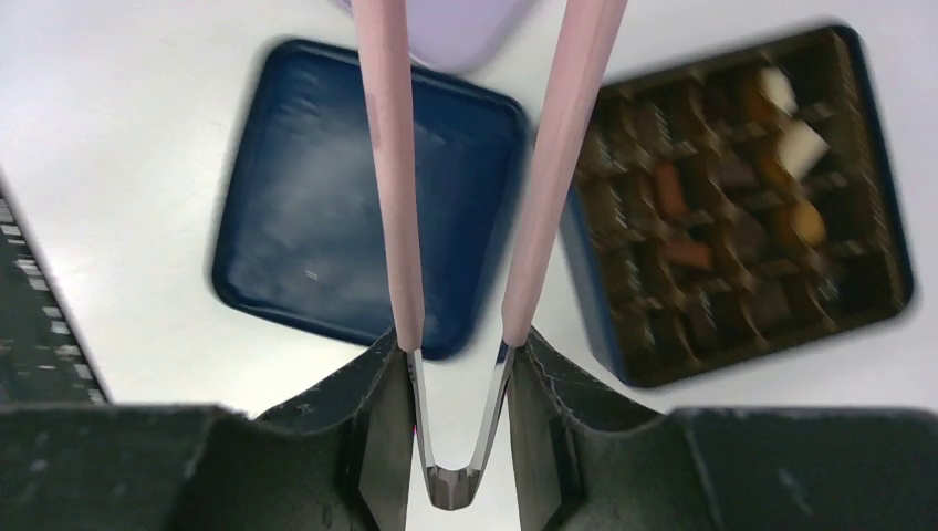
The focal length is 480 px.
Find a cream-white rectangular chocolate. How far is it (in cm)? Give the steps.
Position in the image: (802, 146)
Edges: (782, 167), (815, 131)
Apparent size = √((815 - 782)² + (167 - 131)²) = 49 px
Real size ≈ 2.9 cm
Distance from the camera = focal length · real size / apparent size = 480 · 2.9 / 49 = 28.4 cm
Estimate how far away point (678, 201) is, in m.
0.295
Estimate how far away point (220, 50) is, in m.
0.322
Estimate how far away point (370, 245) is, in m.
0.328
